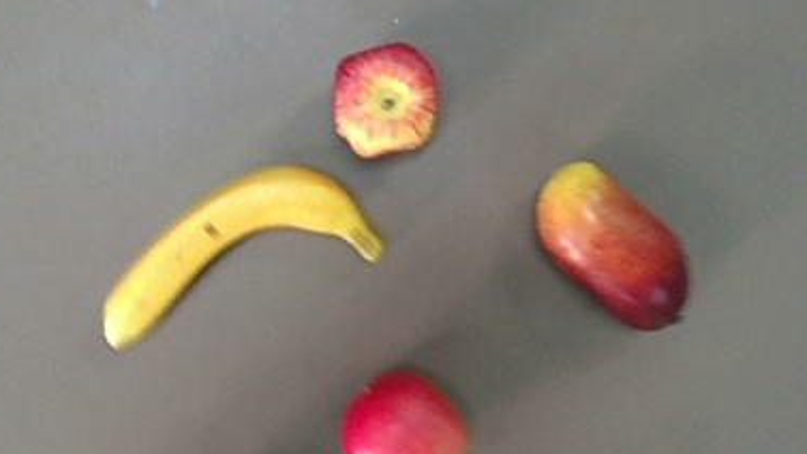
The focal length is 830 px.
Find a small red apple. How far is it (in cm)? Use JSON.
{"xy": [386, 82], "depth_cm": 48.4}
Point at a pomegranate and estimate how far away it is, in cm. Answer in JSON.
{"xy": [403, 435], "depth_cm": 50.4}
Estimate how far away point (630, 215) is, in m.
0.503
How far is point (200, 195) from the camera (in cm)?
55.0
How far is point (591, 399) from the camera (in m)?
0.567
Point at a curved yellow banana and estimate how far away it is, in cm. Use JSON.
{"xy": [281, 195], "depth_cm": 52.5}
